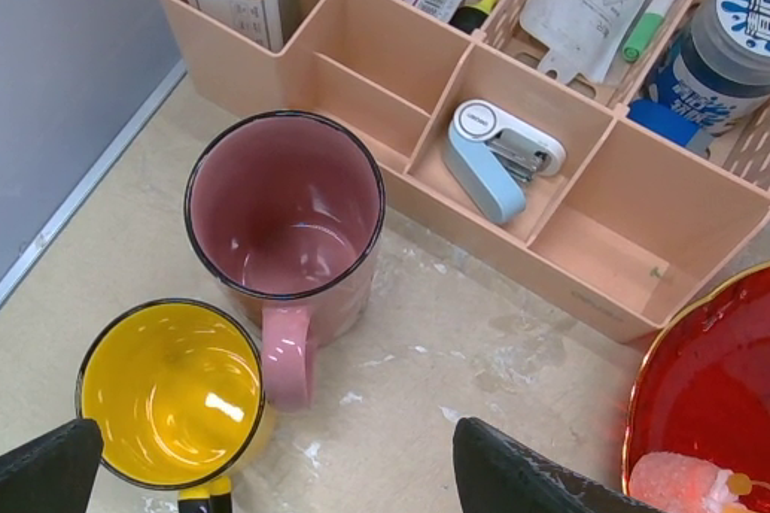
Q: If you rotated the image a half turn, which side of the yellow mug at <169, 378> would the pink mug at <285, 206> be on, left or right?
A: left
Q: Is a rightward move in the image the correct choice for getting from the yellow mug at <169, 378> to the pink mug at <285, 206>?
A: yes
